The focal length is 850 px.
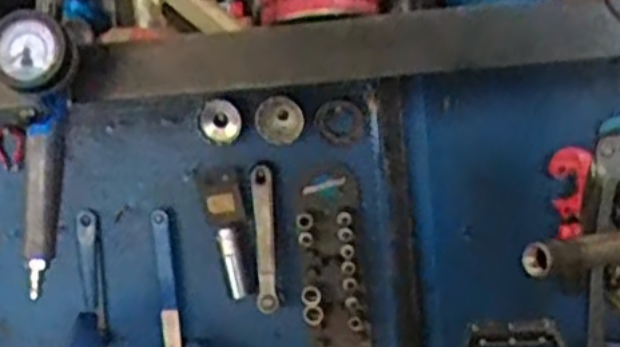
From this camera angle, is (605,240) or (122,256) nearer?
(605,240)

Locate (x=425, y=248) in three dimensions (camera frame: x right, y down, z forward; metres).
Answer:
(0.135, 0.088, 0.992)

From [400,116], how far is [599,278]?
0.345 m

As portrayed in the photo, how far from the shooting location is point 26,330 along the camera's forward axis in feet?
3.274

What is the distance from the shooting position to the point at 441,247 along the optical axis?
3.244 feet

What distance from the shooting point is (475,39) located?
683 millimetres

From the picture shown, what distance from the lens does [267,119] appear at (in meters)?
0.900

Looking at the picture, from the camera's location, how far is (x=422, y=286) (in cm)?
100.9

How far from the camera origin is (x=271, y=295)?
918 mm

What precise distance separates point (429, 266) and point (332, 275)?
14.2 centimetres

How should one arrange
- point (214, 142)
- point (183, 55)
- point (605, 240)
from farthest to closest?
point (214, 142), point (183, 55), point (605, 240)

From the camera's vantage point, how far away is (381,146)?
3.047 ft

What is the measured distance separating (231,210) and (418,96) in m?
0.238

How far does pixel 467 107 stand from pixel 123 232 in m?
0.407

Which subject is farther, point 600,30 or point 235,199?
point 235,199

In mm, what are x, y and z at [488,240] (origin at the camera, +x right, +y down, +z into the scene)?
(202, 76, 960)

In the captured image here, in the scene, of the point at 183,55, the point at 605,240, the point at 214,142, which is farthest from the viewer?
the point at 214,142

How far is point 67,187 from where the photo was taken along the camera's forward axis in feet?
3.157

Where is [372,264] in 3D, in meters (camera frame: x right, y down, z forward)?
(0.070, 0.103, 0.956)

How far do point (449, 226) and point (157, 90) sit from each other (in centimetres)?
39.8

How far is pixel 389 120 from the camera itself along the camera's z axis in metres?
0.924

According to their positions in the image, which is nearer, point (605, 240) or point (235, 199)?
point (605, 240)

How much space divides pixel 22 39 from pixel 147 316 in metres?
0.422
